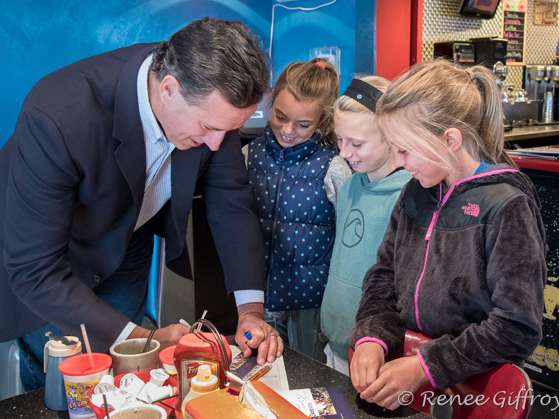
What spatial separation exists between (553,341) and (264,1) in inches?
99.6

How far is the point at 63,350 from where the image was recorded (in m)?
1.08

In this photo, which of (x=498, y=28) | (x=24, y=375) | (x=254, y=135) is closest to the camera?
(x=24, y=375)

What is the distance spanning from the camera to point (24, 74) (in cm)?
264

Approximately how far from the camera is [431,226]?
1.34 m

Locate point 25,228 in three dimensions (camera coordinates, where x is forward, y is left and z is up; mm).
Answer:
(1233, 576, -42)

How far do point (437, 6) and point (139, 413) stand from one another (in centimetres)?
432

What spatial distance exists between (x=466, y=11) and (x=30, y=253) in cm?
436

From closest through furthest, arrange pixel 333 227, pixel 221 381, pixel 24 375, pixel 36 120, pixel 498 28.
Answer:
pixel 221 381
pixel 36 120
pixel 24 375
pixel 333 227
pixel 498 28

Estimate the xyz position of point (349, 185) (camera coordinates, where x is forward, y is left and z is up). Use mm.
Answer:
(1761, -225, 77)

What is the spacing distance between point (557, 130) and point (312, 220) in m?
3.30

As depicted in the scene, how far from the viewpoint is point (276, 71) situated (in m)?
3.66

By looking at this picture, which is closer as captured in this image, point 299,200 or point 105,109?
point 105,109

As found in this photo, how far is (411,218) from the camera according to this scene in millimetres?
1407

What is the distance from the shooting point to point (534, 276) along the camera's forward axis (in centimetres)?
115

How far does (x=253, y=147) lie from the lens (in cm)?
200

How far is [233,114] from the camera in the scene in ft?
4.21

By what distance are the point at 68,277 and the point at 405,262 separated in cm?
83

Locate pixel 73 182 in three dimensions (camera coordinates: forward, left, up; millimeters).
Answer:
(1298, 490, 64)

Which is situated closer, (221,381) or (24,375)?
(221,381)

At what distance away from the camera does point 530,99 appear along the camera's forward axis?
17.7 feet

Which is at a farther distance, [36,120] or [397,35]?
[397,35]

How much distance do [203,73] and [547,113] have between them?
4.73 m
